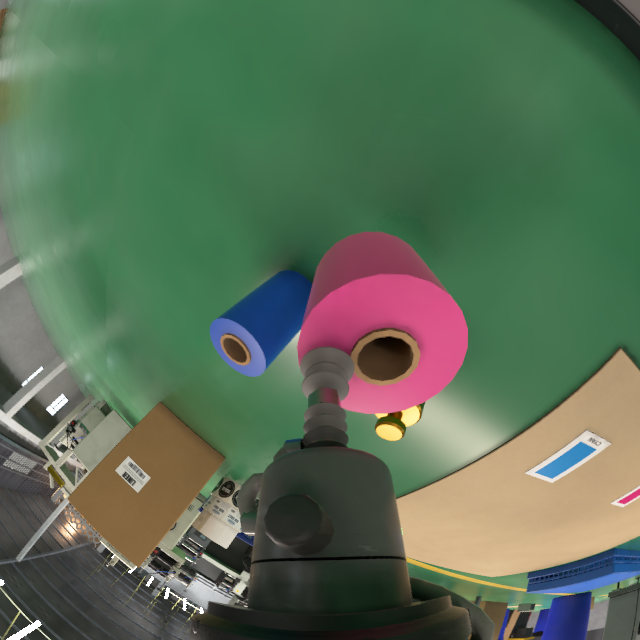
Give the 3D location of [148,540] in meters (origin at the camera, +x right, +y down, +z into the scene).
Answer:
(-0.504, 0.648, 0.500)

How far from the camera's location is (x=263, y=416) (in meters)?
0.48

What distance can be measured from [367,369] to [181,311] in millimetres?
386

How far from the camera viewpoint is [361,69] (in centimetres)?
14.3

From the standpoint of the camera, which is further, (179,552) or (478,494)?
(179,552)

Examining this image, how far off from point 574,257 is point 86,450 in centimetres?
243.9

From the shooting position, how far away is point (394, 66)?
13.3 centimetres

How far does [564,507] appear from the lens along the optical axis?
271 millimetres

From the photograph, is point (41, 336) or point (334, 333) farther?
point (41, 336)

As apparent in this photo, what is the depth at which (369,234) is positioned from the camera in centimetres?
15.9

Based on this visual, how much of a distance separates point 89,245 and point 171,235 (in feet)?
1.35

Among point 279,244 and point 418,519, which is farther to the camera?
point 418,519

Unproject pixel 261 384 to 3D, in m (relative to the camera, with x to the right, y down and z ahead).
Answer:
(-0.093, 0.102, 0.419)

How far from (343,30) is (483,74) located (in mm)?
111

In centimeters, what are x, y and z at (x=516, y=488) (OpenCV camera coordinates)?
(31.3, 26.8, 29.6)

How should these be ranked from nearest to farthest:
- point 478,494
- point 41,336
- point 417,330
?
point 417,330
point 478,494
point 41,336

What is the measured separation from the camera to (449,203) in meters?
0.18

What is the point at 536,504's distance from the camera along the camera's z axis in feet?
0.97

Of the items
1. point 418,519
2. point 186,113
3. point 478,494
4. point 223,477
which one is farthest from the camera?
point 223,477

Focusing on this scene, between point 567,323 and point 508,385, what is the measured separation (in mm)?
90

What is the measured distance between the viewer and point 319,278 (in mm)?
138

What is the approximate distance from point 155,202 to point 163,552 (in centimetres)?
359.8

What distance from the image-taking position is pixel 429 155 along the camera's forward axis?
16.4 cm
